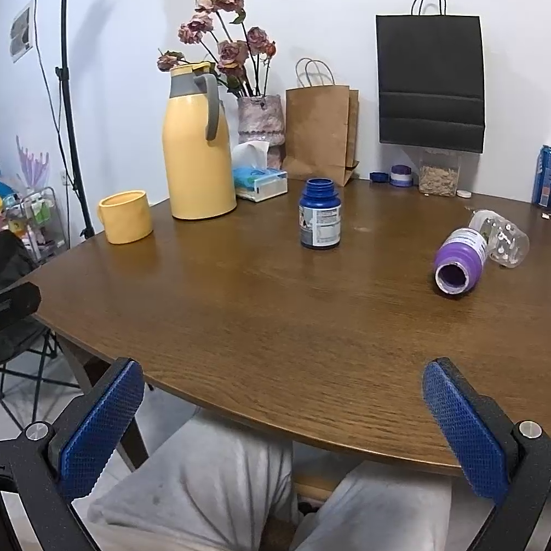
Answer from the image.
In the photo, the yellow mug appears, relative to the tissue box at <256, 185>, more to the left.
The translation of the yellow mug at <125, 216> that puts it where the blue jar at <320, 203> is, in camera coordinates, is 334 millimeters right, 3 millimeters up and 72 millimeters back.
toward the tissue box at <256, 185>, the camera-relative depth direction for the blue jar: farther
